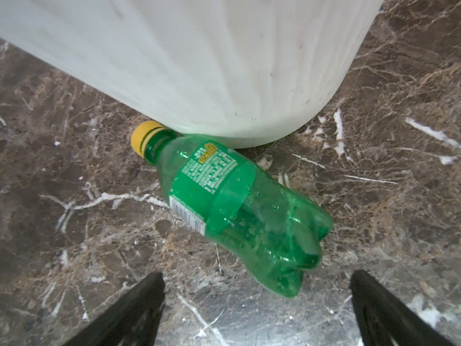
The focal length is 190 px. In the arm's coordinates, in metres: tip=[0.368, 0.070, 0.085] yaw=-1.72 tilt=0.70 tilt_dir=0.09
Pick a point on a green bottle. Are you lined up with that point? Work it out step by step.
Green bottle: pixel (262, 220)
Going straight down, the gripper lands at: (261, 270)
Error right in the image ~ 0.001 m
Error up in the image ~ 0.026 m
Image right, in the arm's axes = (cos(yaw), sin(yaw)) = (cos(-1.72), sin(-1.72)) = (-0.149, -0.989)
Image up, in the arm's axes = (-sin(yaw), cos(yaw)) = (0.989, -0.149)
Move = error right * image right + error up * image up = 0.001 * (-0.149, -0.989) + 0.026 * (0.989, -0.149) = (0.026, -0.005) m
Target = tip + move = (0.368, 0.070) + (0.026, -0.005) = (0.394, 0.065) m
Length of the move = sqrt(0.026**2 + (-0.005)**2) = 0.026 m
Lined up (within 0.02 m)? 0.026 >= 0.02, so no
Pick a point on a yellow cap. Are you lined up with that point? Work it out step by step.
Yellow cap: pixel (141, 136)
Going straight down, the gripper lands at: (261, 270)
Error right in the image ~ -0.096 m
Error up in the image ~ 0.087 m
Image right, in the arm's axes = (cos(yaw), sin(yaw)) = (cos(-1.72), sin(-1.72)) = (-0.149, -0.989)
Image up, in the arm's axes = (-sin(yaw), cos(yaw)) = (0.989, -0.149)
Move = error right * image right + error up * image up = -0.096 * (-0.149, -0.989) + 0.087 * (0.989, -0.149) = (0.100, 0.082) m
Target = tip + move = (0.368, 0.070) + (0.100, 0.082) = (0.468, 0.152) m
Length of the move = sqrt(0.100**2 + 0.082**2) = 0.129 m
Lined up (within 0.02 m)? 0.129 >= 0.02, so no
